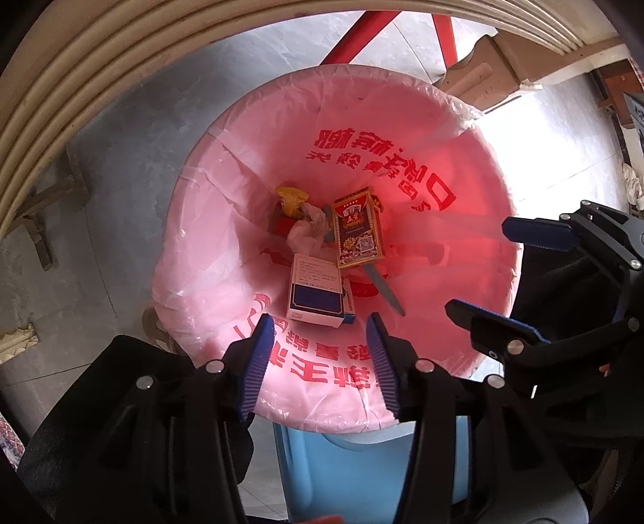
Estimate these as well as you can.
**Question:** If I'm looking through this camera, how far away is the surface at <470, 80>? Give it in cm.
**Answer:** 18.6 cm

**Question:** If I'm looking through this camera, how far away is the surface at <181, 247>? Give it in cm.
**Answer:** 12.5 cm

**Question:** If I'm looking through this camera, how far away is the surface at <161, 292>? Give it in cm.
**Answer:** 12.2 cm

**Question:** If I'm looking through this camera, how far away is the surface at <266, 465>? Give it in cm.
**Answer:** 43.7 cm

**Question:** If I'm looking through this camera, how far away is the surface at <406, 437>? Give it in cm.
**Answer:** 23.8 cm

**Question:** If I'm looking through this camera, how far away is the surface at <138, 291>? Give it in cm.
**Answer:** 37.4 cm

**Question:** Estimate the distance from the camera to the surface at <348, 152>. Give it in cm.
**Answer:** 23.6 cm

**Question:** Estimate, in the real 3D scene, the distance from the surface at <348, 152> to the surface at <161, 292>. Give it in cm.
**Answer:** 21.0 cm

